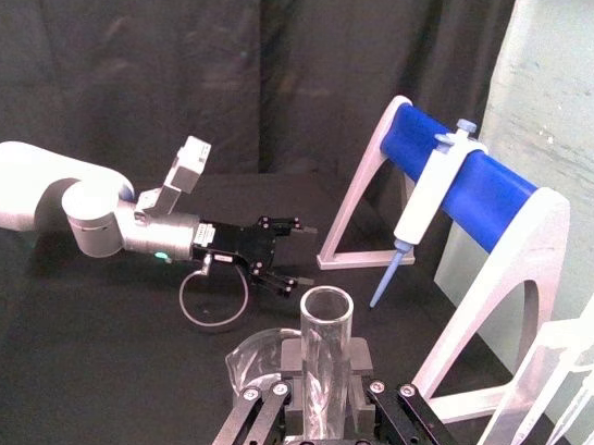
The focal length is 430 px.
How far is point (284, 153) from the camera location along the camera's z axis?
0.98 meters

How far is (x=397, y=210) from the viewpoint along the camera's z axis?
3.486ft

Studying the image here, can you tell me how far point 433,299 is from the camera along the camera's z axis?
652 millimetres

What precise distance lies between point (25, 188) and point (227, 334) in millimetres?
293

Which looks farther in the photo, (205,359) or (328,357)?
(205,359)

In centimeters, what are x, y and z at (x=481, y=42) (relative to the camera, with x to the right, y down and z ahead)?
(36.9, -35.9, 84.9)

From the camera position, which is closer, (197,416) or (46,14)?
(197,416)

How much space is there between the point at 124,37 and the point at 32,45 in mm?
160

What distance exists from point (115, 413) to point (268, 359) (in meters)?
0.18

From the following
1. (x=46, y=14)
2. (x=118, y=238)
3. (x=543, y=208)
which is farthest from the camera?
(x=46, y=14)

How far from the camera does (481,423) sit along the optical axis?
47.1 centimetres

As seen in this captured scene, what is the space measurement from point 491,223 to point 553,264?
0.199 ft

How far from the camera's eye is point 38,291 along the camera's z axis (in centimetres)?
57.5

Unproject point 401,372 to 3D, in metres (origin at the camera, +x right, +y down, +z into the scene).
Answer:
(0.129, 0.185, 0.530)

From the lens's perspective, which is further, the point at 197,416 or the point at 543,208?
the point at 197,416

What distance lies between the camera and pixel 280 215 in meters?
0.82

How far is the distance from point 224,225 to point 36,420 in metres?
0.28

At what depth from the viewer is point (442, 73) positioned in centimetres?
88.6

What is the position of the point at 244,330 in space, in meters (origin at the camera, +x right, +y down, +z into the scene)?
(-0.068, 0.139, 0.553)

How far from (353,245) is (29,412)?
20.34 inches

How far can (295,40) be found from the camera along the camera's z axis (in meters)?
0.84

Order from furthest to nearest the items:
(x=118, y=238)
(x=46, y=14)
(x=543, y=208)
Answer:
(x=46, y=14) → (x=118, y=238) → (x=543, y=208)

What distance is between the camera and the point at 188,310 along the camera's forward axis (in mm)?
573
